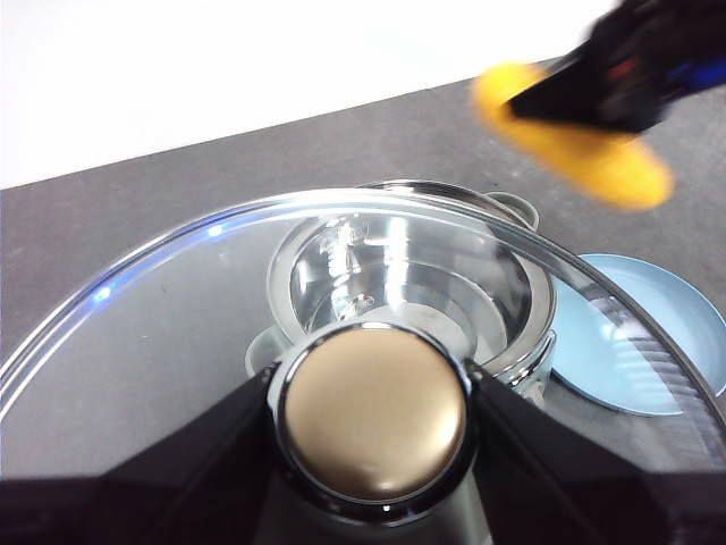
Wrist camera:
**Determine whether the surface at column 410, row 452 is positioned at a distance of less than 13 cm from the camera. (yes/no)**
Yes.

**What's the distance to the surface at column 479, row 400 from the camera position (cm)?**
Approx. 10.8 cm.

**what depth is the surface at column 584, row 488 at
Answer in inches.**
Approx. 2.8 in.

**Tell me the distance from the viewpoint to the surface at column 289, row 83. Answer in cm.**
Approx. 81.2 cm.

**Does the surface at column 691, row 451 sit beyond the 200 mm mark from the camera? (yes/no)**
No.

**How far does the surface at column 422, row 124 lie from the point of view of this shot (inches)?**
Approx. 32.8 in.

